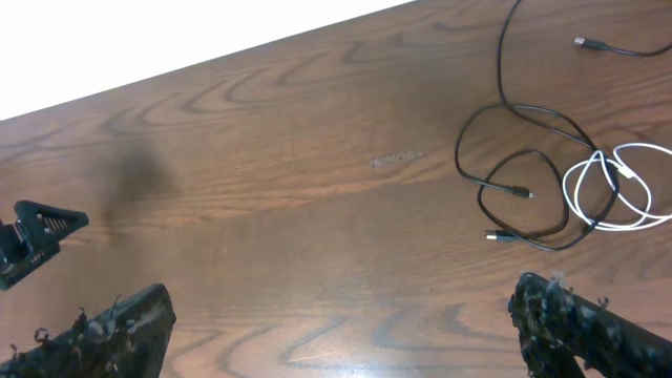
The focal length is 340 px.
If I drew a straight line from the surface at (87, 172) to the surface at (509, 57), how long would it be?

about 82.0 cm

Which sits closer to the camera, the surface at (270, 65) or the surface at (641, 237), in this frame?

the surface at (641, 237)

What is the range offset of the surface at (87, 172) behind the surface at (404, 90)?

about 11.8 cm

